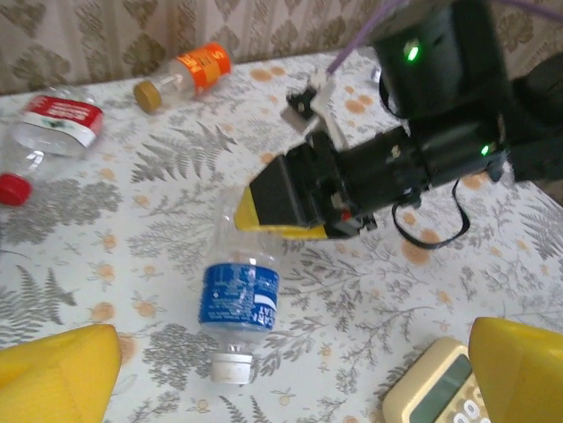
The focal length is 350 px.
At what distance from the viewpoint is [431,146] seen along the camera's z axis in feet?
0.79

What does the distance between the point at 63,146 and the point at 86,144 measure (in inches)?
0.94

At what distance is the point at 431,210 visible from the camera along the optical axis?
51.8 cm

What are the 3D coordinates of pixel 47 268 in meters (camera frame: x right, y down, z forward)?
(-0.229, 0.055, 0.339)

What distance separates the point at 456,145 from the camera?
0.771ft

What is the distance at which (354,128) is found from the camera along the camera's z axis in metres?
0.60

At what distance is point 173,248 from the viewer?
0.38 metres

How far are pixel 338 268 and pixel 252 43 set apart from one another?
46.6 cm

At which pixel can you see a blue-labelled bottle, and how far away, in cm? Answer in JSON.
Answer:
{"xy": [238, 297], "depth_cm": 26.7}

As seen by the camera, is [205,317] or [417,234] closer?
[205,317]

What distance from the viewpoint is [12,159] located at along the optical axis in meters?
0.40

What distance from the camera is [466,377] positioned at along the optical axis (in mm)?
348

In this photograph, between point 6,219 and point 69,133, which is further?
point 69,133

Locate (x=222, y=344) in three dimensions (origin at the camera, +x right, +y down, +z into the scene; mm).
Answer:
(-52, 117, 305)

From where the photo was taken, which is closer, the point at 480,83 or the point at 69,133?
the point at 480,83

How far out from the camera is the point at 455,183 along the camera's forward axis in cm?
54.2

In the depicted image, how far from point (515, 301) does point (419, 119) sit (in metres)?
0.35
